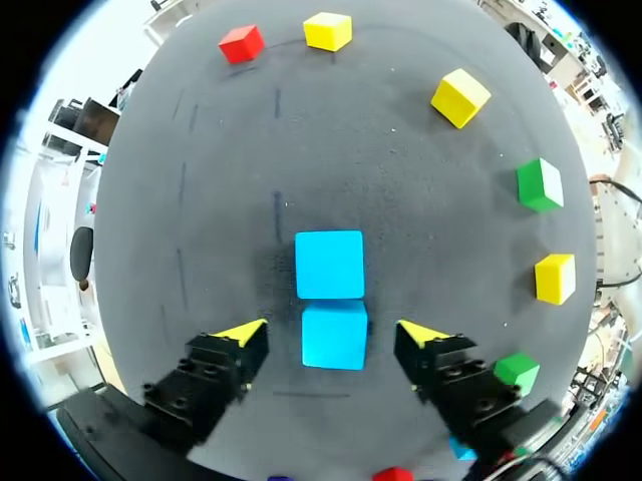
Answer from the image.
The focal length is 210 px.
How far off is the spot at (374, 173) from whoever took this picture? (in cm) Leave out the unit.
12.1
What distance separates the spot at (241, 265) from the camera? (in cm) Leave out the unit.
12.5
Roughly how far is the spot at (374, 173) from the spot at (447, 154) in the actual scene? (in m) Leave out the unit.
0.056
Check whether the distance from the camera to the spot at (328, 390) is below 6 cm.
Nope
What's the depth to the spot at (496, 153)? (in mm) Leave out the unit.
114
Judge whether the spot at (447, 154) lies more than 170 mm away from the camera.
Nope
